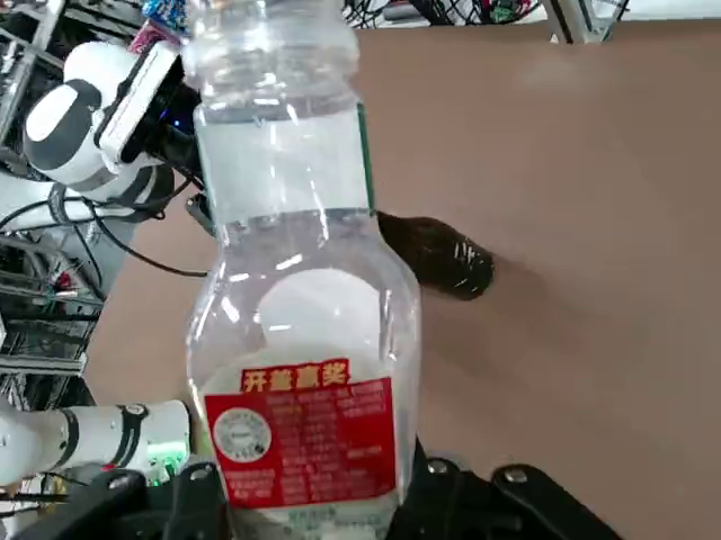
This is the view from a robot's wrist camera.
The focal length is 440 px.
Which of the spot at pixel <336, 65> and the spot at pixel <648, 106> is at the greater distance from the camera?
I think the spot at pixel <648, 106>.
From where this photo was taken, how far away is the spot at pixel <202, 133> in m?
The camera is 0.097 m from the spot at pixel <202, 133>.
I'm trying to figure out if the spot at pixel <292, 199> or the spot at pixel <631, 410> is closer to the camera. Which?
The spot at pixel <292, 199> is nearer.
Who is nearer to the camera, the spot at pixel <300, 144> or the spot at pixel <122, 316>?
Looks like the spot at pixel <300, 144>.
So how far is the spot at pixel <122, 316> from the spot at pixel <648, 106> in m?
I get 1.367 m.
How far off is the spot at pixel <202, 133> from the spot at pixel <300, 144> in m?
Best guess: 0.022 m.
